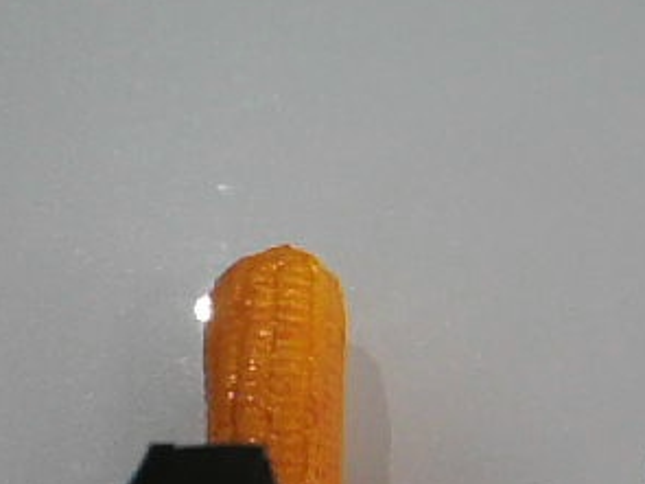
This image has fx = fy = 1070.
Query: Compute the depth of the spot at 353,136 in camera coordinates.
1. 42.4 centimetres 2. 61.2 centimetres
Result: 1
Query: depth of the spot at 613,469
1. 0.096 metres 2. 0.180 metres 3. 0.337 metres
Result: 3
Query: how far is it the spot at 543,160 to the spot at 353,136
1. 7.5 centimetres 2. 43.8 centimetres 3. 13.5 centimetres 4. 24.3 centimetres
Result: 1
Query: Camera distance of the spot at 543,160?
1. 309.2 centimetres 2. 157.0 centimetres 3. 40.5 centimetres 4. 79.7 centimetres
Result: 3
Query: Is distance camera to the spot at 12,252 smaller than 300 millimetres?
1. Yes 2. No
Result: 2
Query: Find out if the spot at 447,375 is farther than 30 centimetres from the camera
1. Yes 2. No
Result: 1
